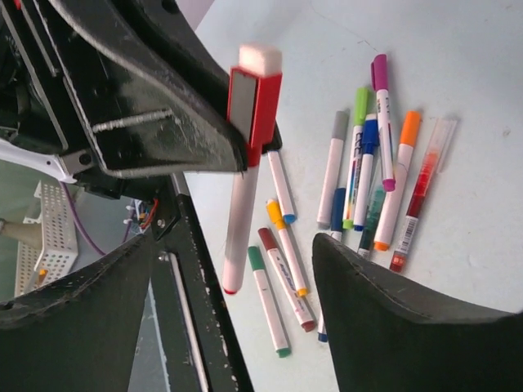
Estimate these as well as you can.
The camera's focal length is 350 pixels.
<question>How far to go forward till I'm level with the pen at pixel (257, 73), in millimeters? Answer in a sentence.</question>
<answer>Measured along the approach axis, the fingertips are short of the pen at pixel (257, 73) by 14 millimeters.</answer>
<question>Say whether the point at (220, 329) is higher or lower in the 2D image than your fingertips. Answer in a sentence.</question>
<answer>The point at (220, 329) is lower in the 2D image.</answer>
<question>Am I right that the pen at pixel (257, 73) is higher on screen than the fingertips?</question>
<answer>Yes.</answer>
